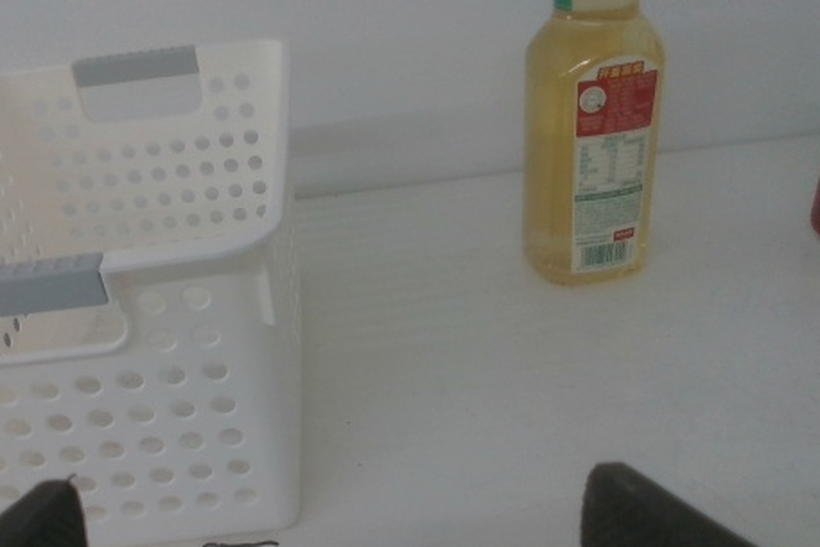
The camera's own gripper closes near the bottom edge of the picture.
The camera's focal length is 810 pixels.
[INFO] the juice bottle observed depth: 41 centimeters
[INFO] the dustbin left-right relation to gripper: Left
[INFO] tool tip to the dustbin along axis: 14 centimeters
